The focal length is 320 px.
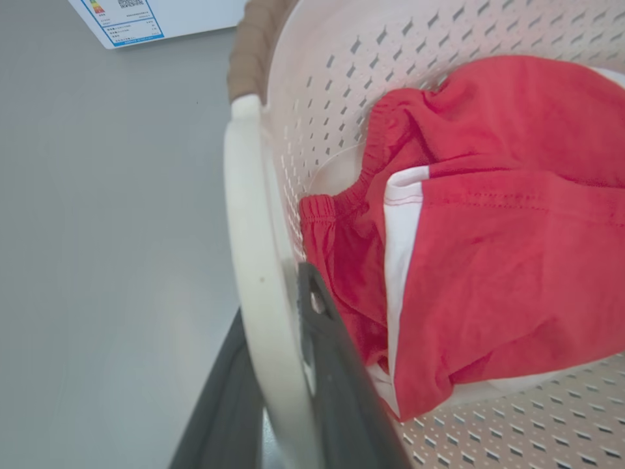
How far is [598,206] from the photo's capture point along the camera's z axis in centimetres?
14.5

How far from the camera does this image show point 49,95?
24.2 cm

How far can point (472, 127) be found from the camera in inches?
5.97

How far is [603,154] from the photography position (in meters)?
0.16

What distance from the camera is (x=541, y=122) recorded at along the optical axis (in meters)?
0.16

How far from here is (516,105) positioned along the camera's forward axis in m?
0.16

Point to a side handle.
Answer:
(257,214)

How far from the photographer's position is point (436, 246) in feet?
0.47

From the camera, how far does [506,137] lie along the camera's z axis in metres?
0.16
